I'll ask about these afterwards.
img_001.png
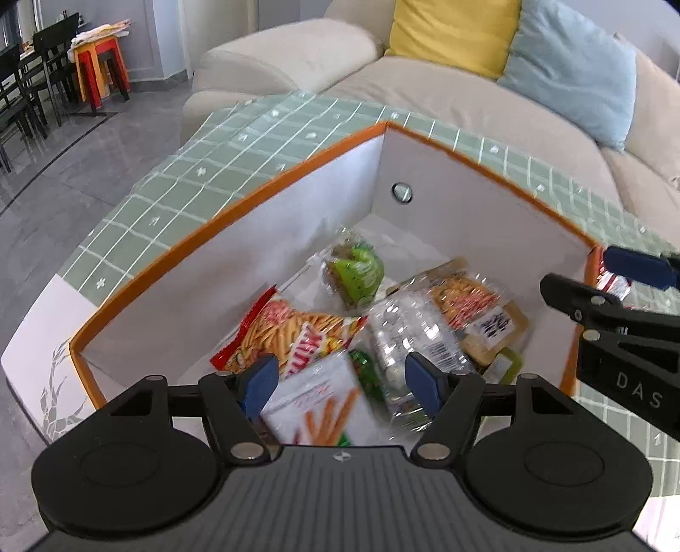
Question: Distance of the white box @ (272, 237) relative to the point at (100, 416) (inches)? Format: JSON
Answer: {"result_in": 7.0}

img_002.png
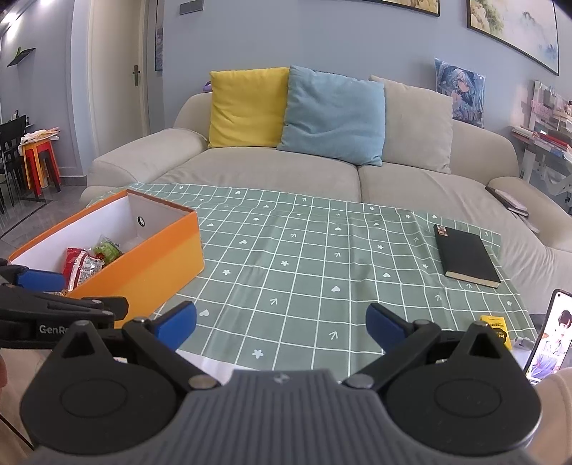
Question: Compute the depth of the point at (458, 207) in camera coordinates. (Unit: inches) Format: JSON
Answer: {"result_in": 28.6}

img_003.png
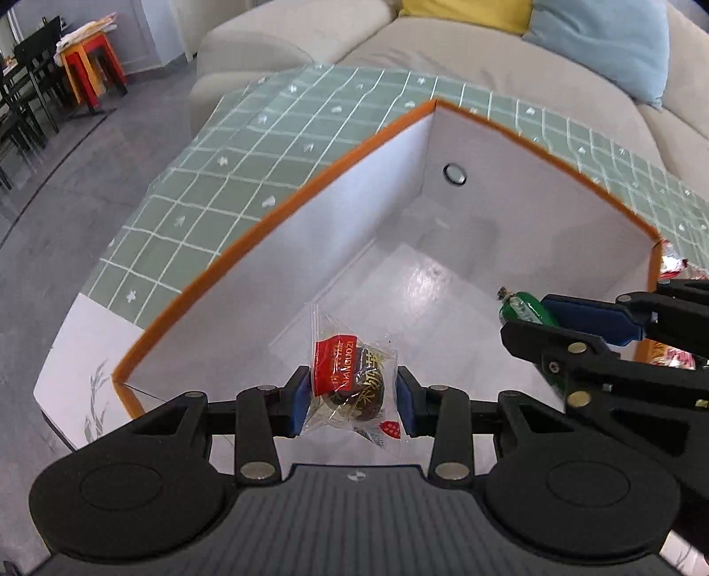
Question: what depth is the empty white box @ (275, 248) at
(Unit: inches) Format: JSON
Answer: {"result_in": 7.2}

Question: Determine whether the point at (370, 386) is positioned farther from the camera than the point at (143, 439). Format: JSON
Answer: {"result": true}

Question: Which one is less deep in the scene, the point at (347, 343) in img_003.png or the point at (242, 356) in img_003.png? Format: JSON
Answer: {"result": "point at (347, 343) in img_003.png"}

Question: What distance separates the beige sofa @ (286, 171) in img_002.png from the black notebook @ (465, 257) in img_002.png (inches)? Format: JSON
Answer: {"result_in": 24.1}

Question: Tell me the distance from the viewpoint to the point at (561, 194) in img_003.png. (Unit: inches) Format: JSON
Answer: {"result_in": 8.6}

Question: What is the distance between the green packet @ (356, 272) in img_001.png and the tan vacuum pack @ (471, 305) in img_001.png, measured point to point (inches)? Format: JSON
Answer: {"result_in": 3.9}

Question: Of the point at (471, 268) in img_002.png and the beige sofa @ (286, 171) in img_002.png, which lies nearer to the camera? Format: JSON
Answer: {"result": "point at (471, 268) in img_002.png"}

